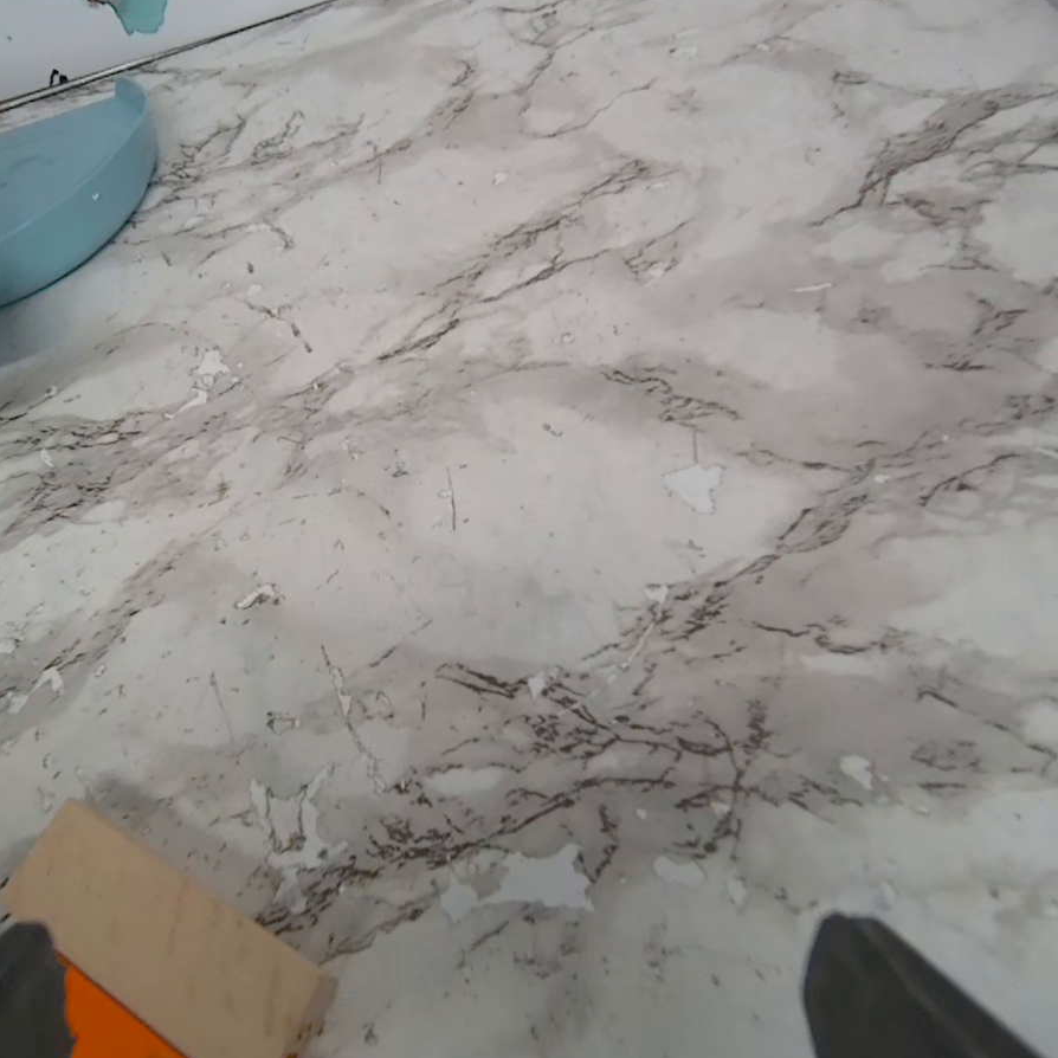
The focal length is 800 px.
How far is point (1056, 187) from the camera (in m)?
0.26
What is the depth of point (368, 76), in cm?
36.2
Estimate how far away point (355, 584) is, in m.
0.23
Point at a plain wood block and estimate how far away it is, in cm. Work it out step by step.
Position in the image: (173, 952)
Edges: (28, 855), (300, 1049)
Apparent span = √((300 − 28)² + (1049 − 855)²) = 334 px
Actual span ≈ 7.6 cm
Distance = focal length × actual span / apparent span = 800 × 7.6 / 334 = 18.2 cm
